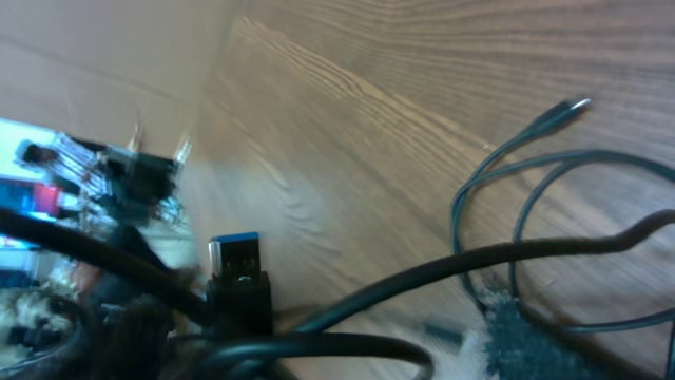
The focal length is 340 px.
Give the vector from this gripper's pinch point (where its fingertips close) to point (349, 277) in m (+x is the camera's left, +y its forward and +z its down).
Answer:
(-0.015, 0.243, 0.053)

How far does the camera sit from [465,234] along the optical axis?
25.3 centimetres

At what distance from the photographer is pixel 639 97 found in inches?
7.47

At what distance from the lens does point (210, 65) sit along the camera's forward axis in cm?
76.6

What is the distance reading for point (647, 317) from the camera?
0.566 feet

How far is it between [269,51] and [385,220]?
15.42 inches

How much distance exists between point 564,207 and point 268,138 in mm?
401

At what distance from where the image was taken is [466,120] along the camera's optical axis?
0.269 meters

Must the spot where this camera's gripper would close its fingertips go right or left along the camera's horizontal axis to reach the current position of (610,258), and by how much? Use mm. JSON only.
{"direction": "right", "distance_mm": 153}

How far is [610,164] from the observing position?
19.4 centimetres

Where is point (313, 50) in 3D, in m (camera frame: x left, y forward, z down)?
(0.028, 0.461, -0.186)

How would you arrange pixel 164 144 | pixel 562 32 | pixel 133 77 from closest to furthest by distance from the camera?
1. pixel 562 32
2. pixel 133 77
3. pixel 164 144

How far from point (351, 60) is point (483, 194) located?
0.751 feet

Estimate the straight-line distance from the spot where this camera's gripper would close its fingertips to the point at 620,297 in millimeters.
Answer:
178

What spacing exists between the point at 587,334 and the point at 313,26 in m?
0.450

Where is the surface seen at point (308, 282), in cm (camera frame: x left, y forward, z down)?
(2.9, 38.6, 10.6)

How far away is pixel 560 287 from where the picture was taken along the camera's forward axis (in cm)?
20.3

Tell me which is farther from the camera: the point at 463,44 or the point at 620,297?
the point at 463,44

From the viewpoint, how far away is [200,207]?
0.687m

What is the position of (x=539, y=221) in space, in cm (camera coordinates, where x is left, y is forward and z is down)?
(-13.1, 21.7, 2.1)

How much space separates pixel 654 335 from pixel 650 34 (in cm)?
16.2

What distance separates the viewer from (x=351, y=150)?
0.368 metres

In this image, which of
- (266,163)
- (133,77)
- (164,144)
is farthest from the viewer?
(164,144)

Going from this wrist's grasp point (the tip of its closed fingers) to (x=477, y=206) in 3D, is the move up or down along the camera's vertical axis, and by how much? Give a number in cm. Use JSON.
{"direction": "up", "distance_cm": 2.1}

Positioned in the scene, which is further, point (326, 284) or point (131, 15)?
point (131, 15)
